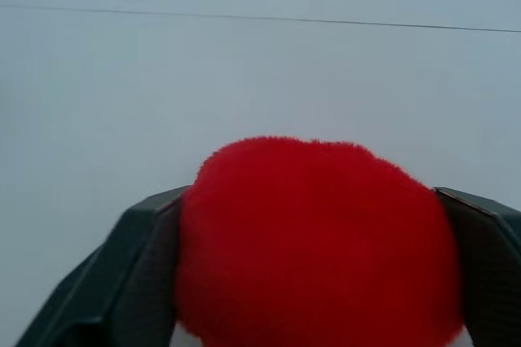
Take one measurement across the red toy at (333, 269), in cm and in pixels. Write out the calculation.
Physical size ≈ 5.8 cm
Edges: (178, 269), (458, 269)
Size in the image = 458 − 178 = 280 px
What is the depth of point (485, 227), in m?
0.07
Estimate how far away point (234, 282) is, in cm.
7.0
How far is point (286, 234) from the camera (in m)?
0.07
